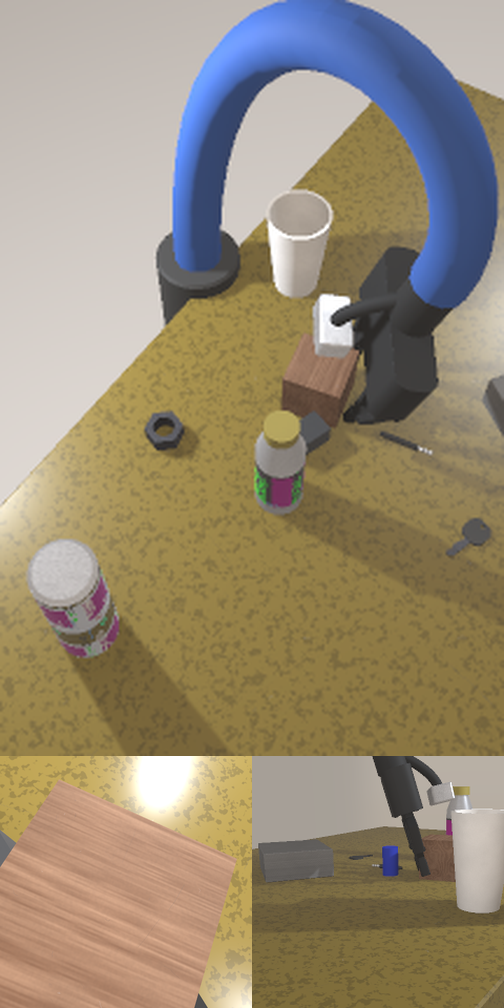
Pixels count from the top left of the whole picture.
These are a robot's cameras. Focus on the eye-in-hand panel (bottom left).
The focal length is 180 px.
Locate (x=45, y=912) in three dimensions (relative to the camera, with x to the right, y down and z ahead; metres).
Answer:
(-0.019, 0.007, 0.045)

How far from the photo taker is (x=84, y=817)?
51 millimetres

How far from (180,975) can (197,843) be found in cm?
3.6

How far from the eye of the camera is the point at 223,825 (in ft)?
0.39

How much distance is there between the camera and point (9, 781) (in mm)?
117

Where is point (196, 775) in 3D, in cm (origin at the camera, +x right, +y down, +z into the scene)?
(5.0, -7.7, 12.6)

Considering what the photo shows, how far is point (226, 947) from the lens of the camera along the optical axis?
3.91 inches

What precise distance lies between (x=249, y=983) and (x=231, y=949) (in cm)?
2.0

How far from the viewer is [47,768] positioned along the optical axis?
0.12m

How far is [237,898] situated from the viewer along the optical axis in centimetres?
10.6

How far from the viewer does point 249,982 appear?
3.77 inches

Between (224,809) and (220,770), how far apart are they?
32 mm

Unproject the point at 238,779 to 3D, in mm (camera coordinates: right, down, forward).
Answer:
(83, -76, 127)

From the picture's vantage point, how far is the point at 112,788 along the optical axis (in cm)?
12.0

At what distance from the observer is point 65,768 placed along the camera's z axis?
121mm

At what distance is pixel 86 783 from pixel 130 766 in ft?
0.11
